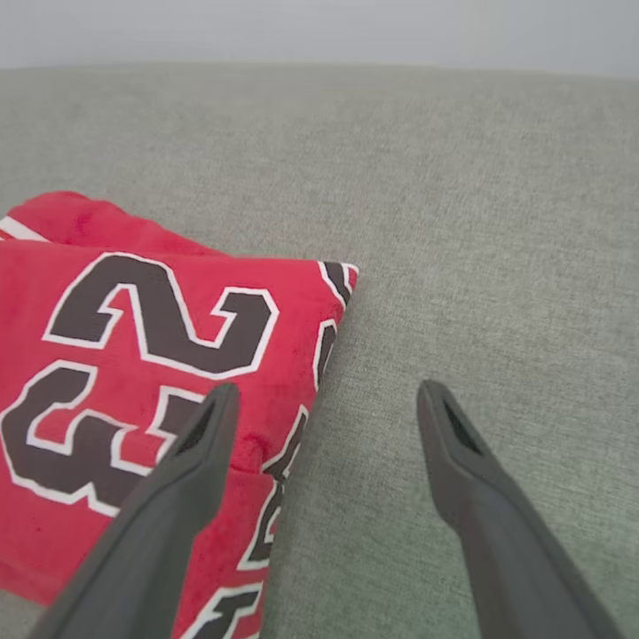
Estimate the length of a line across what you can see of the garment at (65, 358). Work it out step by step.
True size: about 16.7 cm
Edges: (16, 593), (98, 202)
Size in the image = sqrt((98 - 16)^2 + (593 - 202)^2) = 400 px
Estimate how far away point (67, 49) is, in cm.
58.5
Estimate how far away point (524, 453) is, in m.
0.147
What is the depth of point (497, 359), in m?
0.166
